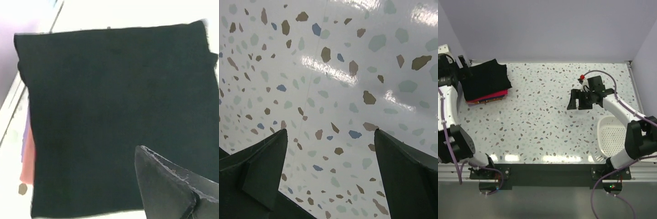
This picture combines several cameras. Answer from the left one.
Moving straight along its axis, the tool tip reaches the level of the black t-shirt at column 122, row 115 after 0.119 meters.
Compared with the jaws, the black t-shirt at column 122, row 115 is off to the right.
